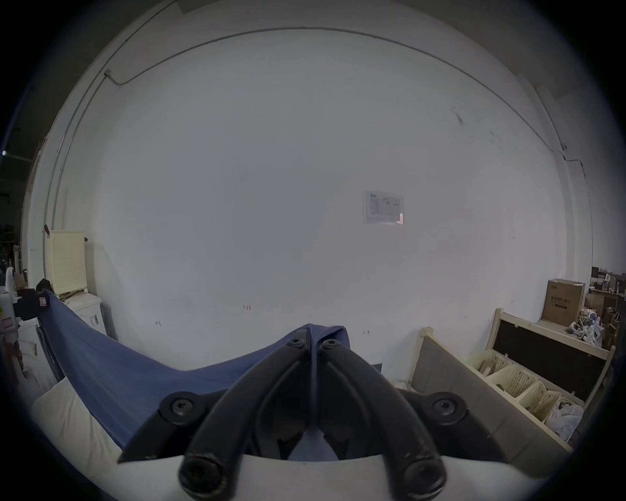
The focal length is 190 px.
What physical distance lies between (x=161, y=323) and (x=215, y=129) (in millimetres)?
1208

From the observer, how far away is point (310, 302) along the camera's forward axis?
87.2 centimetres

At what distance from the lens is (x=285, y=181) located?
2.793ft

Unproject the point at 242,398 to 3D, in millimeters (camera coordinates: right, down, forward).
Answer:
(-24, 51, 47)

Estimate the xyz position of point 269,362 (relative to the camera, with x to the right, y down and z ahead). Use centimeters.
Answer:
(-2.0, 5.1, 7.4)

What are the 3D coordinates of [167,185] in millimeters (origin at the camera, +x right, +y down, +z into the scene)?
(-853, -382, 820)

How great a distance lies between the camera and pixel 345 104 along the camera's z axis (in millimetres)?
841

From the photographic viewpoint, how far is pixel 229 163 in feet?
2.737

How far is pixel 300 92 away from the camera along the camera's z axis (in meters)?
0.826

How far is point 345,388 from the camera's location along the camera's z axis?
0.062 m

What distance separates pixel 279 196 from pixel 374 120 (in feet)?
2.305

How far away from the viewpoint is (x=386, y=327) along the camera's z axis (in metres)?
0.890

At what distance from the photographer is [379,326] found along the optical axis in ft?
2.915

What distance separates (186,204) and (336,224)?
2.662 ft

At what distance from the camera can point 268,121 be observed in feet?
2.724

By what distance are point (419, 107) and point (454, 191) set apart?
611 mm

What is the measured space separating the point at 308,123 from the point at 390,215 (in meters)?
0.655

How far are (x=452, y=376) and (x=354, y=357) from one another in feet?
2.775
